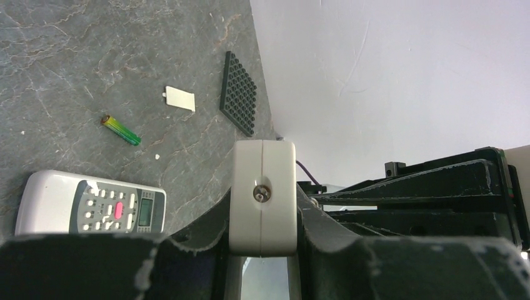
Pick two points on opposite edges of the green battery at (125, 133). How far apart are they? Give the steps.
Real span ≈ 4.3 cm
Edge pixels: (103, 117), (139, 143)
Apparent span = √((139 - 103)² + (143 - 117)²) = 44 px
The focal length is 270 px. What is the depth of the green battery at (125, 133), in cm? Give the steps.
Distance from the camera = focal length × real span / apparent span = 270 × 4.3 / 44 = 26.4 cm
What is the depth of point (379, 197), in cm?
18.8
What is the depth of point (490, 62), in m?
0.624
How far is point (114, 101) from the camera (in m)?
0.267
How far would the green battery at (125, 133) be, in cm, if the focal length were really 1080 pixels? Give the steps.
Distance from the camera = focal length × real span / apparent span = 1080 × 4.3 / 44 = 105.5 cm
